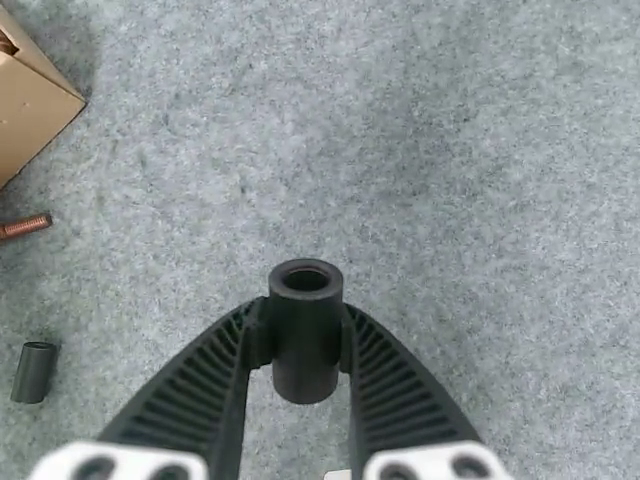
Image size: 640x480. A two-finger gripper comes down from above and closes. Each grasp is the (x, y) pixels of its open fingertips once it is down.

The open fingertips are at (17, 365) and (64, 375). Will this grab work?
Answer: Yes

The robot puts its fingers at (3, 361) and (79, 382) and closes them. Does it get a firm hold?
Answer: Yes

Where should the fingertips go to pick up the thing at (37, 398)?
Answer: [[13, 364], [68, 376]]

